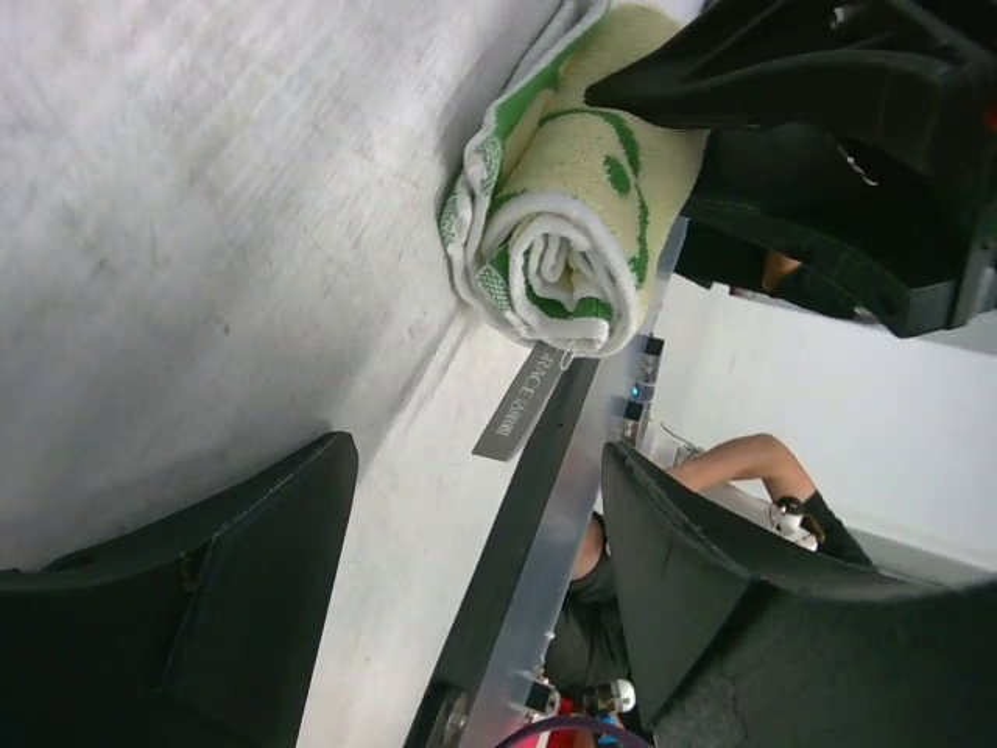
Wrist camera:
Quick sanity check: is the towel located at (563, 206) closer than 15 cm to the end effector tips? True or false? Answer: true
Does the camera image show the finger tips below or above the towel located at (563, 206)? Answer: below
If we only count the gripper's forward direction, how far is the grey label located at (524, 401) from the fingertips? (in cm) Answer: 3.6 cm
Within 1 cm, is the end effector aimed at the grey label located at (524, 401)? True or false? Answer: false
